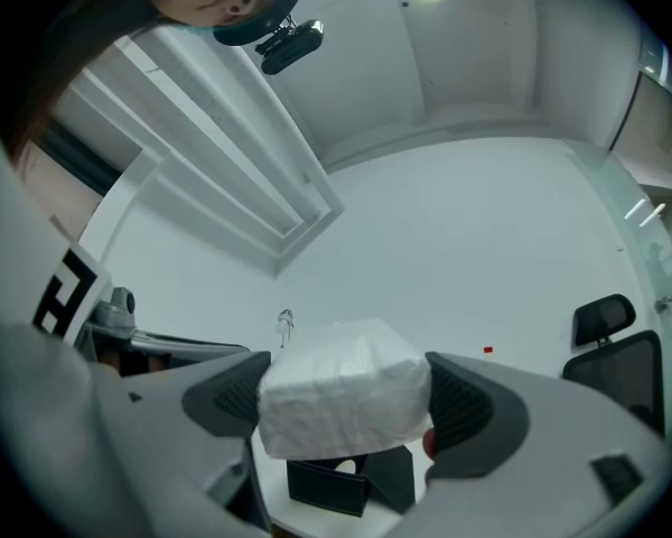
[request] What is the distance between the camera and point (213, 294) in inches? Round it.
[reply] 30 in.
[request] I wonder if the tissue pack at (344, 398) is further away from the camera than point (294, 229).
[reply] no
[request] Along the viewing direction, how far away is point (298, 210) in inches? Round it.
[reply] Somewhere near 45 in.
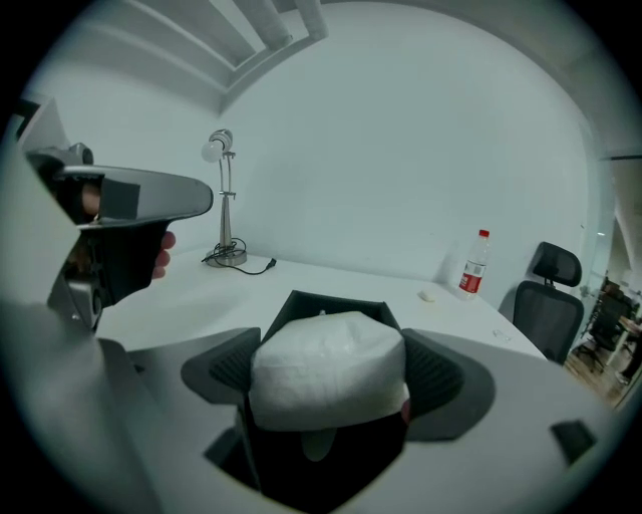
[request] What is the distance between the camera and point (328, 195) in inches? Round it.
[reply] 20 in.
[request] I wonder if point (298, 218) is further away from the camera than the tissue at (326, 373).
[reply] yes
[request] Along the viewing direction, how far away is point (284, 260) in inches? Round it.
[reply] Somewhere near 24 in.
